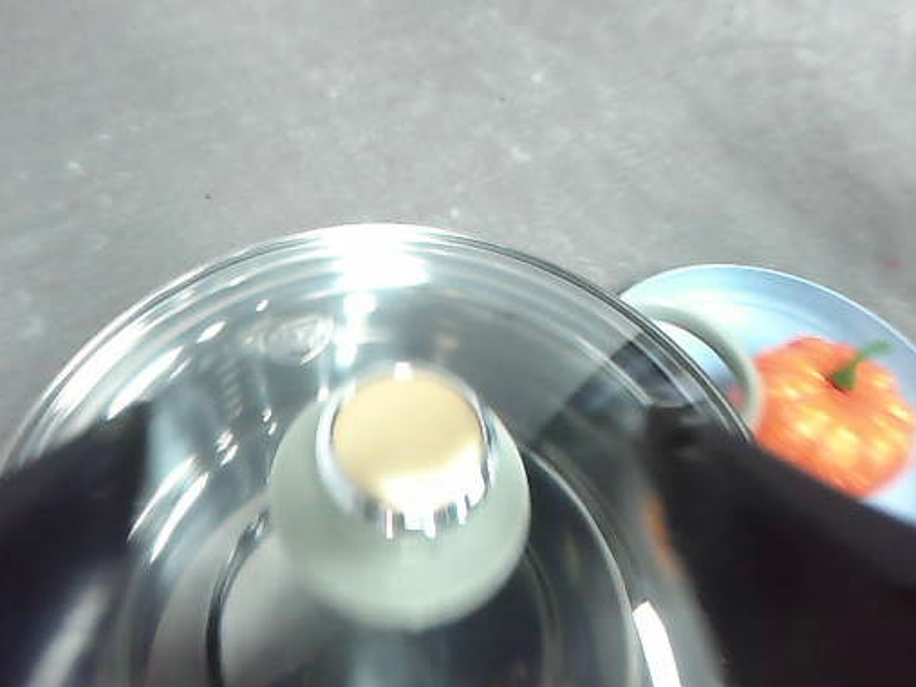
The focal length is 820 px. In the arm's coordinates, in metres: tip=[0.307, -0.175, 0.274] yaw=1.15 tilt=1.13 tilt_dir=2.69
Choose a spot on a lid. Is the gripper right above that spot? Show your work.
Lid: pixel (400, 496)
Spot straight below the gripper: (379, 632)
Offset right in the picture ≈ 0.004 m
Offset up in the picture ≈ 0.020 m
Picture right, in the arm's axes = (cos(yaw), sin(yaw)) = (cos(1.15), sin(1.15)) = (0.408, 0.913)
Picture up, in the arm's axes = (-sin(yaw), cos(yaw)) = (-0.913, 0.408)
Move = offset right × picture right + offset up × picture up = 0.004 × (0.408, 0.913) + 0.020 × (-0.913, 0.408) = (-0.017, 0.012) m
New position = tip + move = (0.307, -0.175) + (-0.017, 0.012) = (0.290, -0.163) m
Distance to move = √((-0.017)² + 0.012²) = 0.021 m
Lined up (within 0.02 m)? 0.021 ≥ 0.02, so no
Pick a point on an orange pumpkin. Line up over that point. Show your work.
Orange pumpkin: pixel (839, 420)
Spot straight below the gripper: (379, 632)
Offset right in the picture ≈ 0.210 m
Offset up in the picture ≈ 0.133 m
Picture right, in the arm's axes = (cos(yaw), sin(yaw)) = (cos(1.15), sin(1.15)) = (0.408, 0.913)
Picture up, in the arm's axes = (-sin(yaw), cos(yaw)) = (-0.913, 0.408)
Move = offset right × picture right + offset up × picture up = 0.210 × (0.408, 0.913) + 0.133 × (-0.913, 0.408) = (-0.036, 0.246) m
New position = tip + move = (0.307, -0.175) + (-0.036, 0.246) = (0.271, 0.071) m
Distance to move = √((-0.036)² + 0.246²) = 0.249 m
Already lined up (within 0.02 m)? 0.249 ≥ 0.02, so no
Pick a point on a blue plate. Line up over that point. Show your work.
Blue plate: pixel (766, 310)
Spot straight below the gripper: (379, 632)
Offset right in the picture ≈ 0.224 m
Offset up in the picture ≈ 0.233 m
Picture right, in the arm's axes = (cos(yaw), sin(yaw)) = (cos(1.15), sin(1.15)) = (0.408, 0.913)
Picture up, in the arm's axes = (-sin(yaw), cos(yaw)) = (-0.913, 0.408)
Move = offset right × picture right + offset up × picture up = 0.224 × (0.408, 0.913) + 0.233 × (-0.913, 0.408) = (-0.121, 0.300) m
New position = tip + move = (0.307, -0.175) + (-0.121, 0.300) = (0.186, 0.125) m
Distance to move = √((-0.121)² + 0.300²) = 0.323 m
Already lined up (within 0.02 m)? 0.323 ≥ 0.02, so no
